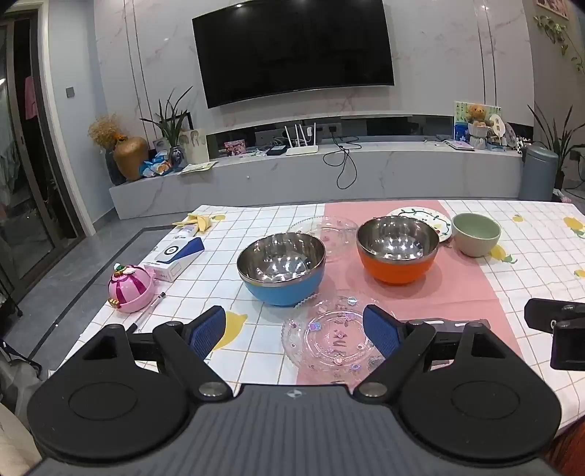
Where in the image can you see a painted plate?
(426, 220)

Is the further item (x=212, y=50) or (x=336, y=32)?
(x=212, y=50)

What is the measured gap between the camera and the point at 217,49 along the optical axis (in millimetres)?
1386

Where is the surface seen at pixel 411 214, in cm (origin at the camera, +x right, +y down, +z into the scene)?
(25.7, -6.4, 55.1)

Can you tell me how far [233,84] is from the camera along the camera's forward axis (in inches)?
59.89

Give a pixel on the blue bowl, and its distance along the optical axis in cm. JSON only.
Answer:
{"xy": [282, 269], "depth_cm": 40.9}

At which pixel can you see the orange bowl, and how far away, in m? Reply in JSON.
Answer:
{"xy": [397, 250], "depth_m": 0.403}

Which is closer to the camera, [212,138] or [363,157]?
[363,157]

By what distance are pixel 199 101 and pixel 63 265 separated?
1.639m

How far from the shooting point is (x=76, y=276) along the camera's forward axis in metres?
1.398

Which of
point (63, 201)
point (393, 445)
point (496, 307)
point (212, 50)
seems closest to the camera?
point (393, 445)

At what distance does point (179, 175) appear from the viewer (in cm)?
175.9

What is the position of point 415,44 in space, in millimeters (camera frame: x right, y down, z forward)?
(772, -1253, 1246)

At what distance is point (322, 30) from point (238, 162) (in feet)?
3.269

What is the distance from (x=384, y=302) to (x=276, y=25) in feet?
5.517

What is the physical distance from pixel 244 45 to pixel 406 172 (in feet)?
4.206

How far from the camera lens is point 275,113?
1.684 metres

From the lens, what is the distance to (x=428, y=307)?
34.1 centimetres

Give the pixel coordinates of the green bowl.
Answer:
[476,233]

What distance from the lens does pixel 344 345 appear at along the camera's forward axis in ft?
1.044

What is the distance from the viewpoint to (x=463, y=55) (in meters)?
1.193
